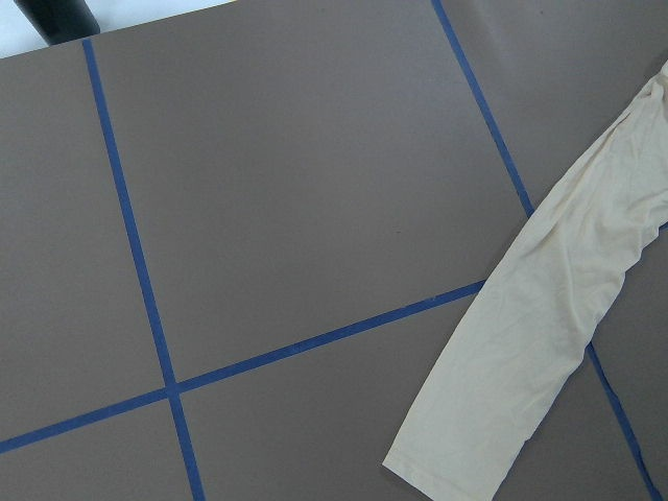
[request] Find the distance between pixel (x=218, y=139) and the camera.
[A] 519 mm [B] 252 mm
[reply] A
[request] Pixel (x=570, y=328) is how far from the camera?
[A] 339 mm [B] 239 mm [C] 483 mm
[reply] C
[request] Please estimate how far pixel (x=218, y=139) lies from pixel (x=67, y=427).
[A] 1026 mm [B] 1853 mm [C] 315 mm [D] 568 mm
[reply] C
